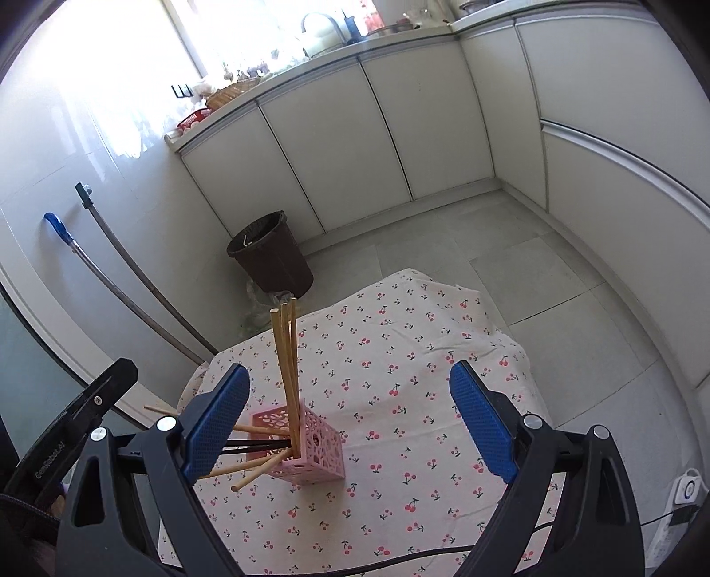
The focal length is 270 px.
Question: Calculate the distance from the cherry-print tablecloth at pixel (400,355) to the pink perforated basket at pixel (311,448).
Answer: 18.5 cm

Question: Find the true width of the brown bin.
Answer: 21.5 cm

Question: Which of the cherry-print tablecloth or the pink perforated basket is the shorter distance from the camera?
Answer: the pink perforated basket

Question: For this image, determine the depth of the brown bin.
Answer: 90.6 cm

